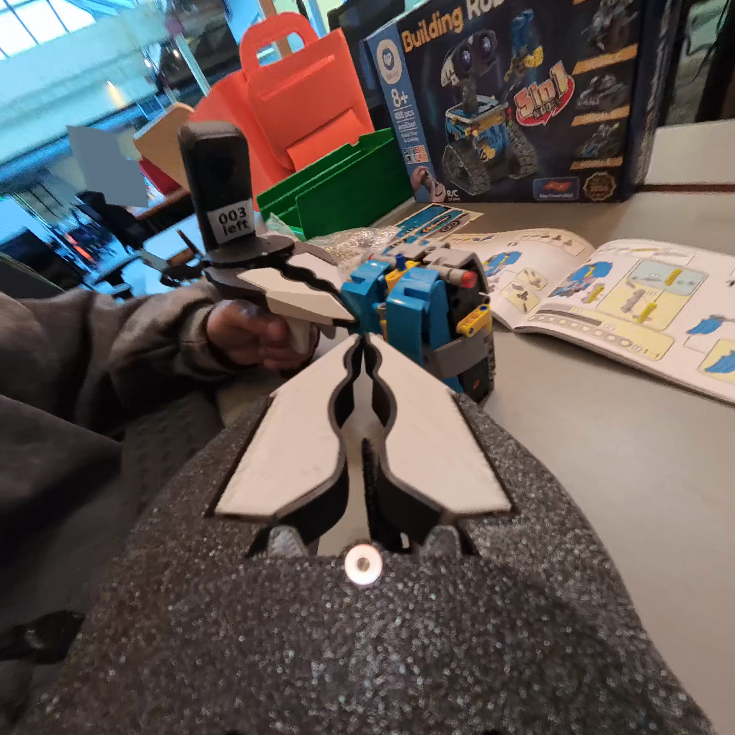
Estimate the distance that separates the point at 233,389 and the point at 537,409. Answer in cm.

31.3

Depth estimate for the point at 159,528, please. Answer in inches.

2.4

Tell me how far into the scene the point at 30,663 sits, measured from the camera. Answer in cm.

19.6

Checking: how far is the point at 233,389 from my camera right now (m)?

0.362

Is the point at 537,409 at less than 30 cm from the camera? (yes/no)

Yes.

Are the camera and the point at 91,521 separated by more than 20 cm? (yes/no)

Yes.

